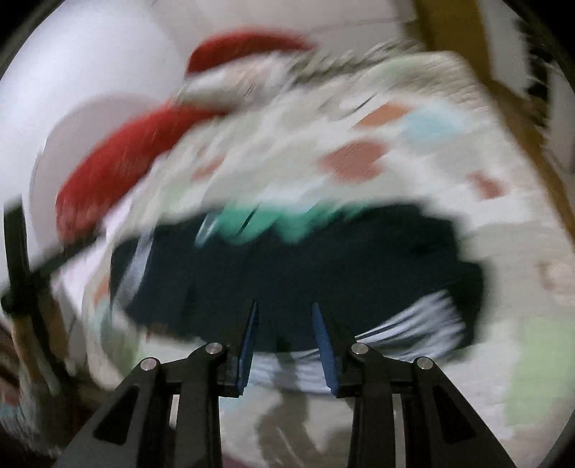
pixel of the pants: [323, 259]
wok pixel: not found
